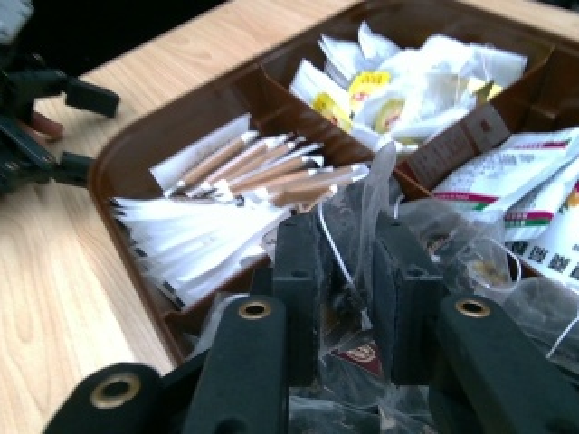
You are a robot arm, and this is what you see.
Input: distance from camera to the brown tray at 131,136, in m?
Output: 0.233 meters from the camera.
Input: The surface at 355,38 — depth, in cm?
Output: Approximately 28.2 centimeters.
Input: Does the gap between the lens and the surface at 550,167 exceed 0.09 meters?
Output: Yes.
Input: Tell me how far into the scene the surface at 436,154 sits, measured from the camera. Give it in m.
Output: Close to 0.205 meters.
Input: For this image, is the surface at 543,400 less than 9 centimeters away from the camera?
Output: Yes.
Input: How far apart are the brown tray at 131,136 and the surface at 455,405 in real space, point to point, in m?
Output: Around 0.220 meters.
